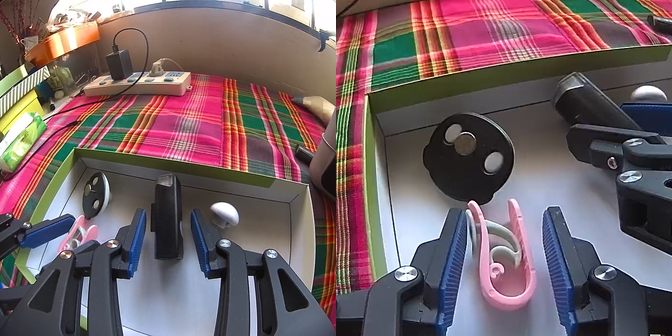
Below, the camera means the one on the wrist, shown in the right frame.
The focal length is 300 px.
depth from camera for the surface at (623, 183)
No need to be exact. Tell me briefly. Approximately 80 mm.
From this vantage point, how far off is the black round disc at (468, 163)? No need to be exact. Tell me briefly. 136 mm.
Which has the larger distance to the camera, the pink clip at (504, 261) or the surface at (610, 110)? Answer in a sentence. The surface at (610, 110) is farther.
